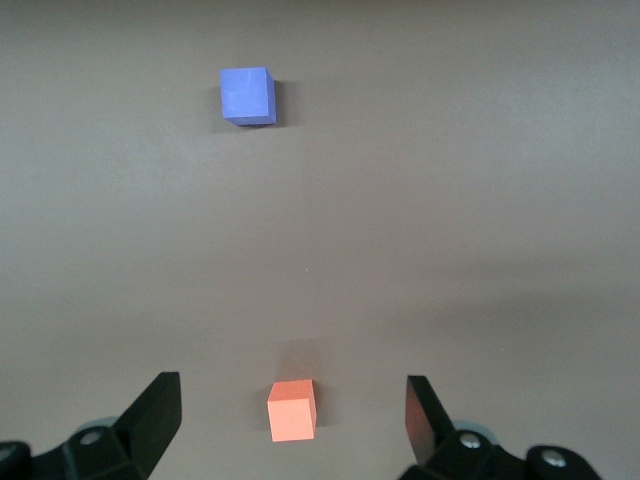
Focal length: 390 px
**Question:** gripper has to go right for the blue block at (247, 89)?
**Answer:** no

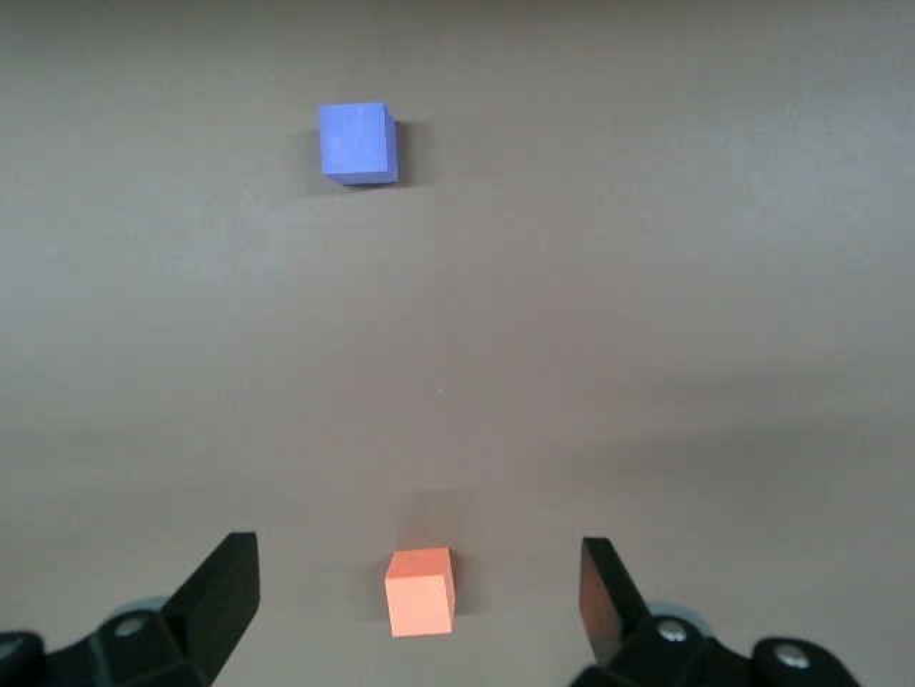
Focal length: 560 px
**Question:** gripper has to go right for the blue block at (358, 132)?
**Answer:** no

